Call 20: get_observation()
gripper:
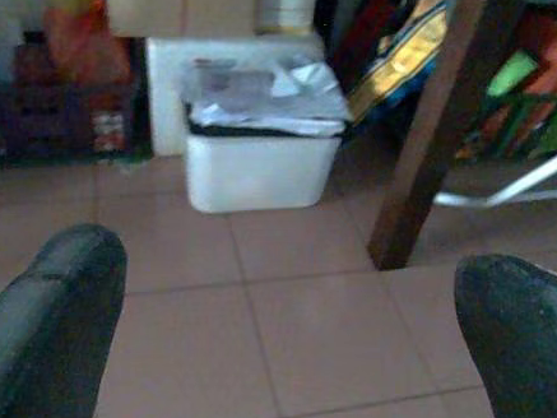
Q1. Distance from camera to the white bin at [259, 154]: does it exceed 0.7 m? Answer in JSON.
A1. {"estimate": true}

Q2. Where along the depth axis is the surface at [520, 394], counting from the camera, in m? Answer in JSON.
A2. {"estimate_m": 0.078}

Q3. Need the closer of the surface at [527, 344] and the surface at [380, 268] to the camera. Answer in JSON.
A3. {"estimate": "surface at [527, 344]"}

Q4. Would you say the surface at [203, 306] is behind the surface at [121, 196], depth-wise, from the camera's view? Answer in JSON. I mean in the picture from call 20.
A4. {"estimate": false}

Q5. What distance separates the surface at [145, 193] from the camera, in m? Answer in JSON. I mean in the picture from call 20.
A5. {"estimate_m": 1.067}

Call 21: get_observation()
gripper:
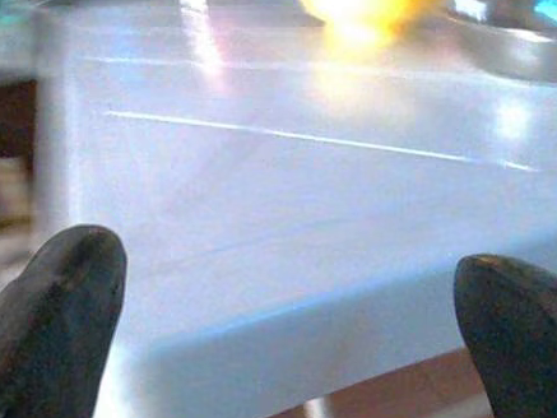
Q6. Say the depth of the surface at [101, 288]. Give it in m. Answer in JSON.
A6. {"estimate_m": 0.086}

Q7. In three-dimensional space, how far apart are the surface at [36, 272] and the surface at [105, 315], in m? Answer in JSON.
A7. {"estimate_m": 0.017}

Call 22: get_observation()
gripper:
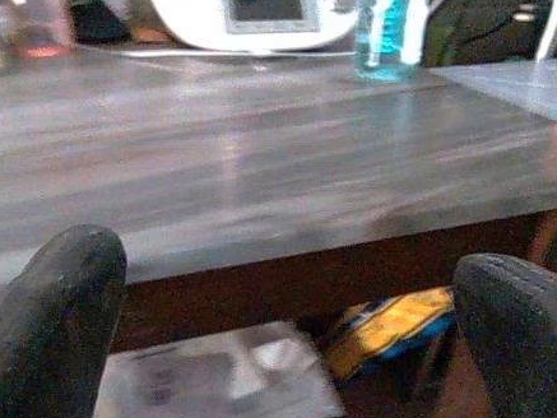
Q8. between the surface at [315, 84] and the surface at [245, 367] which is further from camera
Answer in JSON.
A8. {"estimate": "surface at [245, 367]"}

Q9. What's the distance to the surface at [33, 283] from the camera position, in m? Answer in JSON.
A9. {"estimate_m": 0.073}

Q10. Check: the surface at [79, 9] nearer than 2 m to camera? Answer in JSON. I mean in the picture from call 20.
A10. {"estimate": true}

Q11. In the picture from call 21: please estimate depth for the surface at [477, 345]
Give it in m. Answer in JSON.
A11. {"estimate_m": 0.095}

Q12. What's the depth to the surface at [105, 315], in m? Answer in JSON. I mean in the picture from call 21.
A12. {"estimate_m": 0.088}

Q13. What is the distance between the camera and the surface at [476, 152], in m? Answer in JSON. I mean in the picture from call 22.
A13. {"estimate_m": 0.354}

